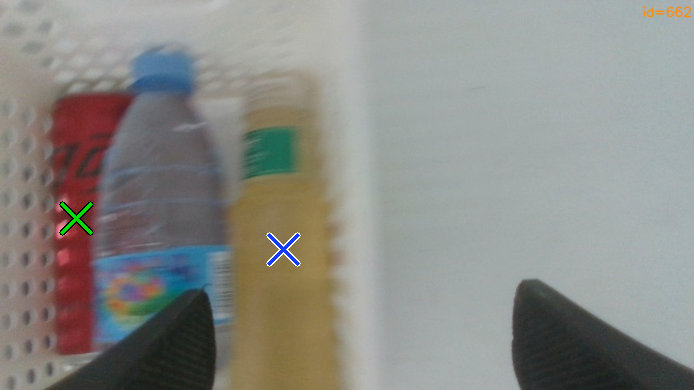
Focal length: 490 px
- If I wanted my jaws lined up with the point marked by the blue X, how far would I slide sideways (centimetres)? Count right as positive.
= -3.7
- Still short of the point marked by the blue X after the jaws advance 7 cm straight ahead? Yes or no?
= yes
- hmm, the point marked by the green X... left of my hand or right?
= left
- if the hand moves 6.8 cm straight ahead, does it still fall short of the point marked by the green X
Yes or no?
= yes
